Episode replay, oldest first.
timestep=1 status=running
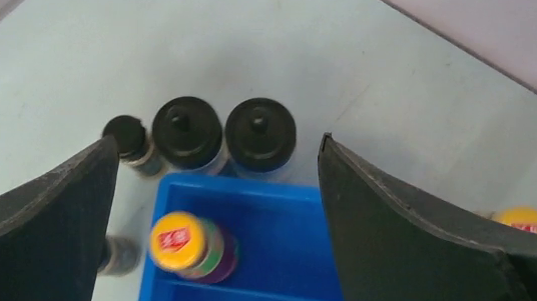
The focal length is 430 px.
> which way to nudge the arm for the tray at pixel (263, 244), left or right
Right!
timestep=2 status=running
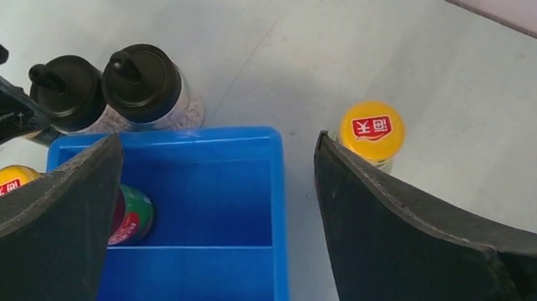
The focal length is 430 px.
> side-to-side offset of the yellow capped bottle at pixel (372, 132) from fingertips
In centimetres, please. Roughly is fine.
Estimate: 8 cm to the right.
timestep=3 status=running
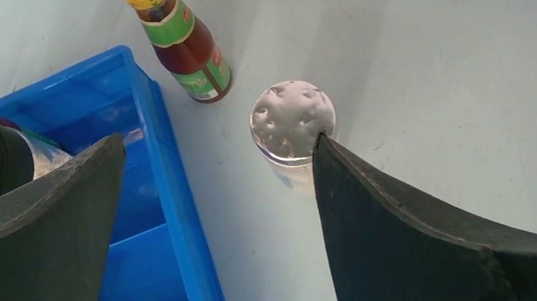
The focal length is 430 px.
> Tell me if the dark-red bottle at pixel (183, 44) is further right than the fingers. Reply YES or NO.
NO.
